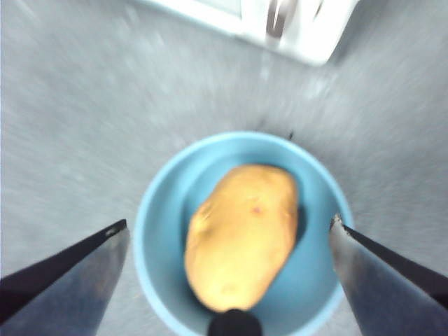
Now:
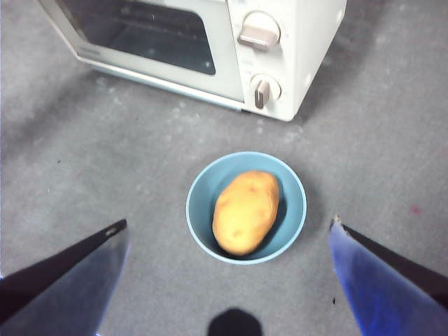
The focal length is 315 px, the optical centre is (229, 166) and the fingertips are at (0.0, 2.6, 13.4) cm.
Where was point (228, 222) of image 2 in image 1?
[212, 270]
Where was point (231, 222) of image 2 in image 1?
[217, 272]
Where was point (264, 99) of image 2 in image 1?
[286, 24]
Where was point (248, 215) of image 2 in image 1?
[248, 262]
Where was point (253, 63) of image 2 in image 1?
out of view
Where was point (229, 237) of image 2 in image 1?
[213, 293]
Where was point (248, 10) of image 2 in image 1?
out of view
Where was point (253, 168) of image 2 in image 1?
[256, 159]
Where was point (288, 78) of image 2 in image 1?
out of view
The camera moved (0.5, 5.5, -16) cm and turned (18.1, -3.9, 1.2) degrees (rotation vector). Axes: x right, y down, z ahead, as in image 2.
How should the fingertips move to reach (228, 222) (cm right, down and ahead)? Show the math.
In image 1: (212, 270)
Lens distortion: small
Without the rotation = (212, 270) rotated by (-18.1, 3.9, -1.2) degrees = (236, 398)
Disparity in y = 398 - 222 = 176 px
Pixels from centre = 398 - 166 = 232 px
Depth = (focal length × move down - pixels from centre × move ahead) / disparity = (315 × 5.5 - 232 × (-16)) / 176 = (1732.5 - (-3712)) / 176 = 5444.5 / 176 = 30.9 cm
Right of the camera = (x - centre x) × depth / focal length = (228 - 229) × 30.9 / 315 = -0.1 cm
Down from the camera = (y - centre y) × depth / focal length = (222 - 166) × 30.9 / 315 = 5.5 cm
Offset = (right, down, depth) - fingertips = (-0.1, 5.5, 30.9) - (0.0, 2.6, 13.4) = (-0.1, 2.9, 17.5) cm
Between the fingers? no
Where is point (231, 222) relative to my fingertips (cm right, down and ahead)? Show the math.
In image 1: (217, 272)
Lens distortion: small
Without the rotation = (217, 272) rotated by (-18.1, 3.9, -1.2) degrees = (242, 401)
Disparity in y = 401 - 222 = 179 px
Pixels from centre = 401 - 166 = 235 px
Depth = (focal length × move down - pixels from centre × move ahead) / disparity = (315 × 5.5 - 235 × (-16)) / 179 = (1732.5 - (-3760)) / 179 = 5492.5 / 179 = 30.7 cm
Right of the camera = (x - centre x) × depth / focal length = (231 - 229) × 30.7 / 315 = 0.2 cm
Down from the camera = (y - centre y) × depth / focal length = (222 - 166) × 30.7 / 315 = 5.5 cm
Offset = (right, down, depth) - fingertips = (0.2, 5.5, 30.7) - (0.0, 2.6, 13.4) = (0.2, 2.9, 17.3) cm
Between the fingers? no
